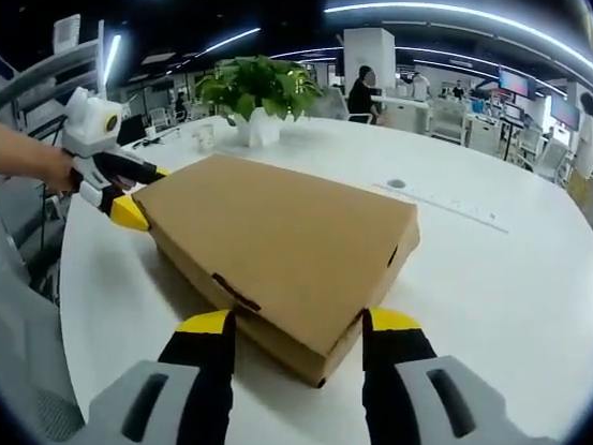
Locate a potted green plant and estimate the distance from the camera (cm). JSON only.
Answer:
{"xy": [256, 93], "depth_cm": 54.4}

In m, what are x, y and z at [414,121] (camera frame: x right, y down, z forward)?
(1.587, -1.333, 2.515)

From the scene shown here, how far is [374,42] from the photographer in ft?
12.316

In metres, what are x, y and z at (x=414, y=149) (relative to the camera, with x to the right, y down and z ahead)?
(0.379, -0.230, 0.628)

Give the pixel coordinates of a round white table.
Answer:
(508,282)

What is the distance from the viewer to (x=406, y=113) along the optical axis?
249.1 cm

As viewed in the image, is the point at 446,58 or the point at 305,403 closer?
the point at 305,403

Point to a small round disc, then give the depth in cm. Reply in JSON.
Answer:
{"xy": [397, 183], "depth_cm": 42.2}

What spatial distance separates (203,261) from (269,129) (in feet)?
2.035

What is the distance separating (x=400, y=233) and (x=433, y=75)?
6.952 m

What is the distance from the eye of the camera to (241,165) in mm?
259

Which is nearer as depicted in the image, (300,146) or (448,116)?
(300,146)

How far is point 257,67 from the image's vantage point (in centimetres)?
50.8

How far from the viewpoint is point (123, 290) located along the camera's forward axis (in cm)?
21.9

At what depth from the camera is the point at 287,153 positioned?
60.0 centimetres

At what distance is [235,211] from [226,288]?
3.02 inches

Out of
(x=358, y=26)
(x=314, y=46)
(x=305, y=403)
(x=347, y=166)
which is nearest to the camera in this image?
(x=305, y=403)

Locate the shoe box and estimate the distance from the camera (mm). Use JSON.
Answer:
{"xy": [278, 243], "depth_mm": 145}

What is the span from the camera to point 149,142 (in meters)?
0.983

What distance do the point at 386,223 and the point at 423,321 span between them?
115mm

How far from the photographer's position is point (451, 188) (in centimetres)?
40.3
